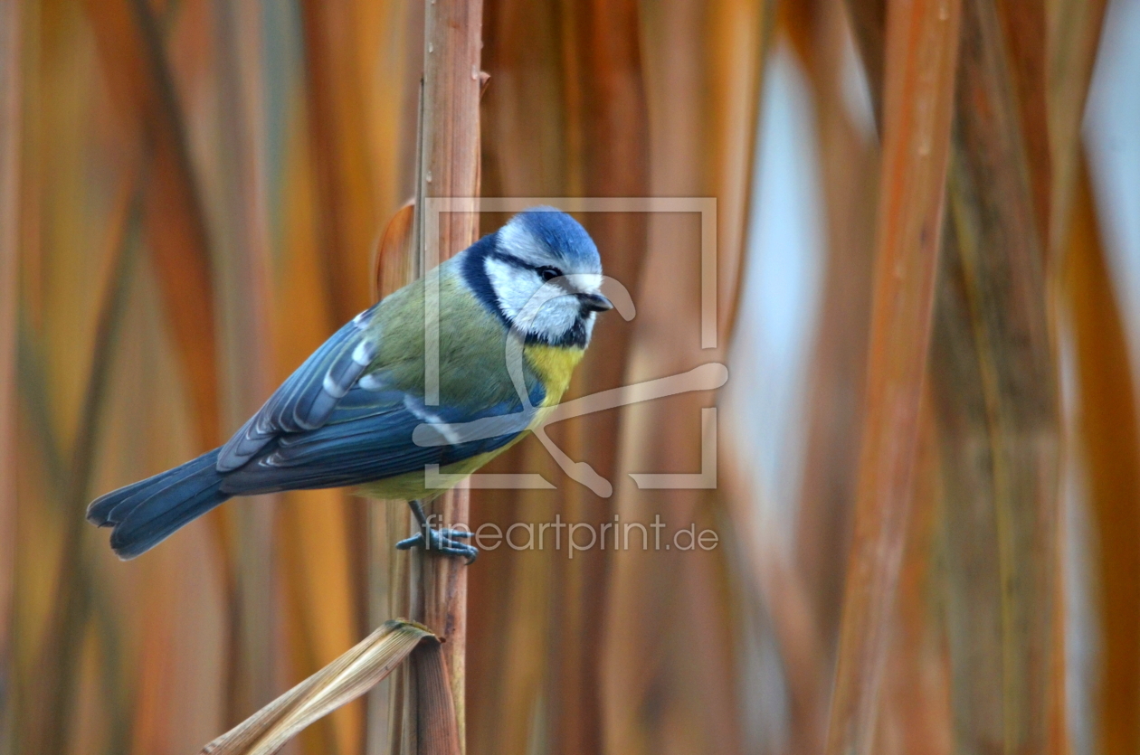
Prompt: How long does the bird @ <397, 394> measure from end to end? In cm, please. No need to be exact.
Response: 11 centimeters.

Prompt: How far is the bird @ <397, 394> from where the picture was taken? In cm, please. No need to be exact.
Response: 20 centimeters.

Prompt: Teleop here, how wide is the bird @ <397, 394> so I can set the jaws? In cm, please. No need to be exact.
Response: 5 centimeters.

